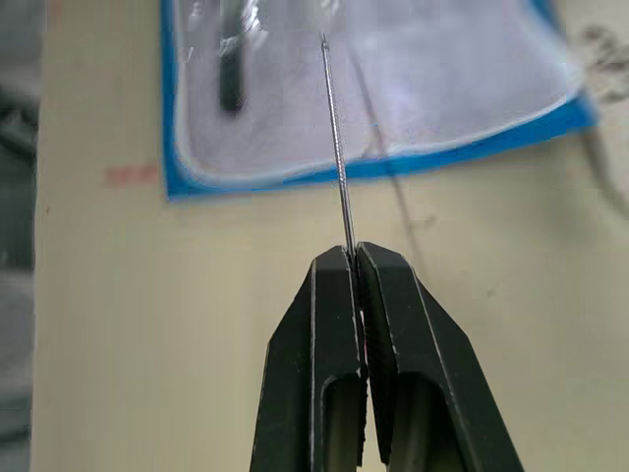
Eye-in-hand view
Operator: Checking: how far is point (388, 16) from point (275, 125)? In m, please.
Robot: 0.080
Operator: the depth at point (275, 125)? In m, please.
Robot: 0.163
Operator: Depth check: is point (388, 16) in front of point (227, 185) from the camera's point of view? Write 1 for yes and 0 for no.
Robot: 0
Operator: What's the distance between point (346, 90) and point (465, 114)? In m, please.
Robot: 0.054
